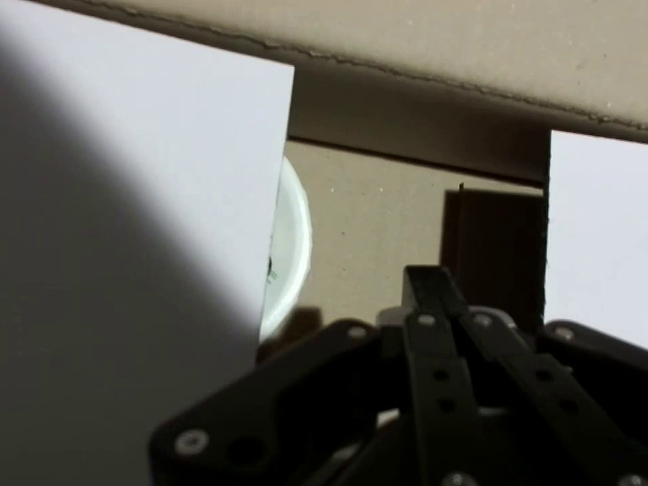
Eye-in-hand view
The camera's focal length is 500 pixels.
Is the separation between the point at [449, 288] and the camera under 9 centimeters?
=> No.
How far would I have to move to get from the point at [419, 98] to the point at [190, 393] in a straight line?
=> 17.2 centimeters.
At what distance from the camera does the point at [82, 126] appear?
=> 20.4 centimeters.
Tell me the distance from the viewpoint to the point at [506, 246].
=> 31.8 centimeters.
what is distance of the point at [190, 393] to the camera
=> 19.3 centimeters.
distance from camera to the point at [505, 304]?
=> 31.3 centimeters.
